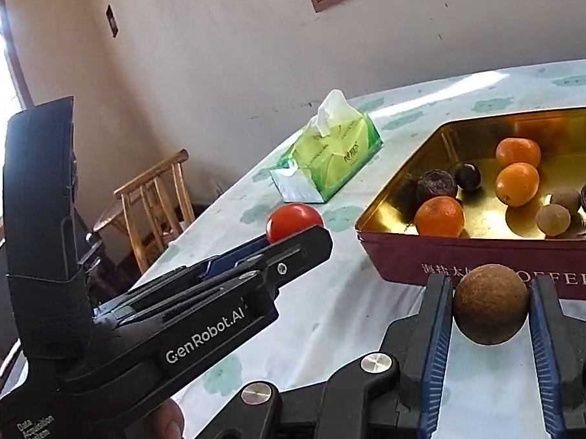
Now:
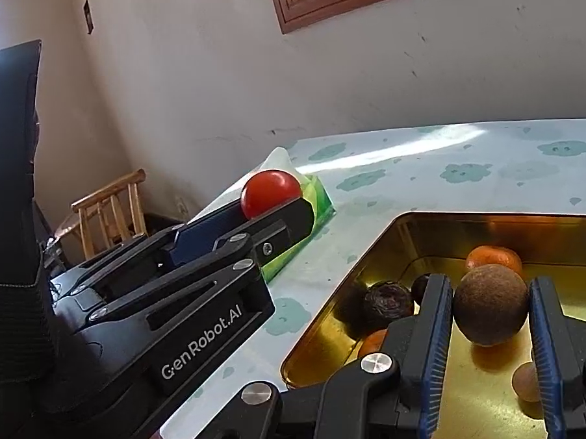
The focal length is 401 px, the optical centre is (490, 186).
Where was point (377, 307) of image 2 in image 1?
[428, 187]
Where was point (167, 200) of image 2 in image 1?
[203, 186]
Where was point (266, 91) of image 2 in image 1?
[300, 67]
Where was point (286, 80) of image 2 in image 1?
[319, 54]
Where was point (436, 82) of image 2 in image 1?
[460, 42]
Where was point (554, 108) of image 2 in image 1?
[566, 56]
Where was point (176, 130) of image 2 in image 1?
[210, 116]
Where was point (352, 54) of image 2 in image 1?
[381, 24]
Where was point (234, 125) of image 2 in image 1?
[270, 102]
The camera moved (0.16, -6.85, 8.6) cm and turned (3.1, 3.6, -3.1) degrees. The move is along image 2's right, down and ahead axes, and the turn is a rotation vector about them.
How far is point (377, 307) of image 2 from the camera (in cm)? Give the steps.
Same point in image 1: (428, 187)
Lens distortion: too large to triangulate
Depth ≈ 26.9 cm
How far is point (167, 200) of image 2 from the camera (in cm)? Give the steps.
Same point in image 1: (203, 186)
Lens distortion: too large to triangulate
Depth ≈ 163.6 cm
